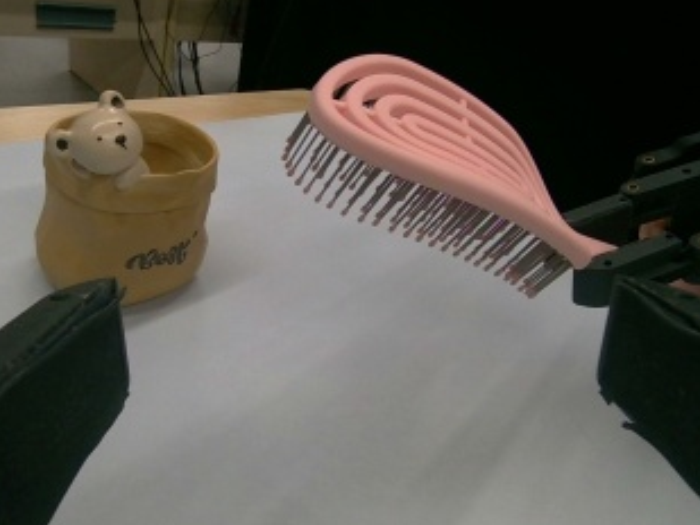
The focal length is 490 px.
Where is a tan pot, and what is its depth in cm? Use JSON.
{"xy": [127, 236], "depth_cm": 22.3}
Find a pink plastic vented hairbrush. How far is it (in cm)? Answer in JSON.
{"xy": [402, 152], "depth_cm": 13.8}
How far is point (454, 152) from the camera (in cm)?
15.8
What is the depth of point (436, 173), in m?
0.139
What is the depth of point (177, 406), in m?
0.218
